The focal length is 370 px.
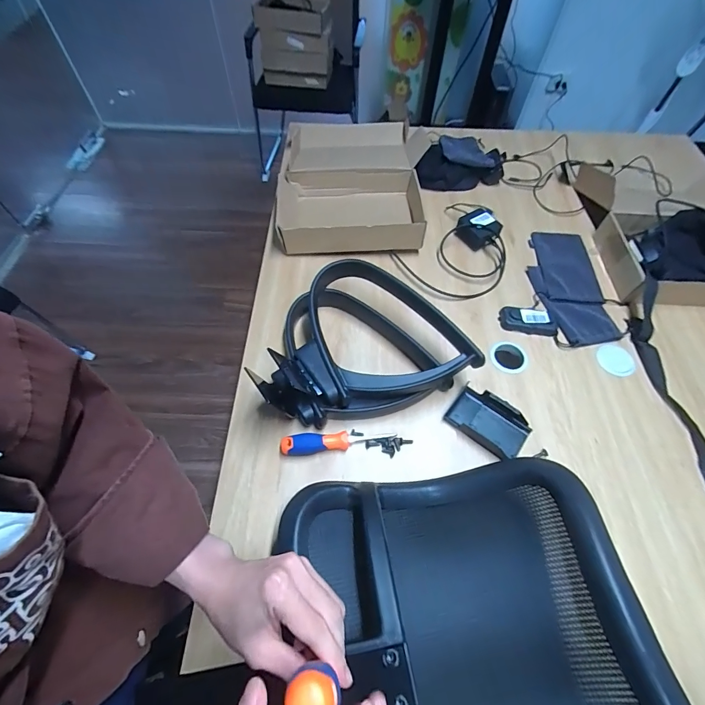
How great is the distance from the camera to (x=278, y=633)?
0.985 feet

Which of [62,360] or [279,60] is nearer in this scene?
[62,360]

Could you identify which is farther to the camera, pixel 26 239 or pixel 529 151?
pixel 26 239

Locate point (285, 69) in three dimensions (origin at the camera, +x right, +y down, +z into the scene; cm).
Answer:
(-34.0, -142.8, 186.0)

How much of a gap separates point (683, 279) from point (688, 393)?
0.756 feet

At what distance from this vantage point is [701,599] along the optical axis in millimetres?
502

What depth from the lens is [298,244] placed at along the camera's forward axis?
0.816m

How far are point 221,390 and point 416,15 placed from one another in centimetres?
223.5

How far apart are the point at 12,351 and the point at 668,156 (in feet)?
4.766

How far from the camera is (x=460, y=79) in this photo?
7.479 ft

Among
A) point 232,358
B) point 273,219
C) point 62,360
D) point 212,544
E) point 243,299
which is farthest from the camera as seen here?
point 243,299

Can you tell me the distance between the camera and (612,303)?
775 mm

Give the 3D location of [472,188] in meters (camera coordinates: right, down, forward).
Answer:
(0.316, -0.432, 0.972)

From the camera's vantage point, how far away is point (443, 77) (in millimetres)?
2250

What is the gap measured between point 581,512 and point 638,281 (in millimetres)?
552

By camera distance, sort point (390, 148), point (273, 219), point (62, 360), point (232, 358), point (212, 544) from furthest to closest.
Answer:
point (232, 358) → point (390, 148) → point (273, 219) → point (212, 544) → point (62, 360)

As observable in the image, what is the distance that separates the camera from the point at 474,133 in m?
1.140

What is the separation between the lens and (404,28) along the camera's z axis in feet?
6.820

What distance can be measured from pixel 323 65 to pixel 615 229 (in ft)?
5.762

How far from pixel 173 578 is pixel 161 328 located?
63.65 inches

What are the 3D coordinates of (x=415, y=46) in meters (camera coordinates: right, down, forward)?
(0.369, -1.804, 2.168)

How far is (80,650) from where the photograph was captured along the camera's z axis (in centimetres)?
31.7

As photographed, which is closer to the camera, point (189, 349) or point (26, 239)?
point (189, 349)
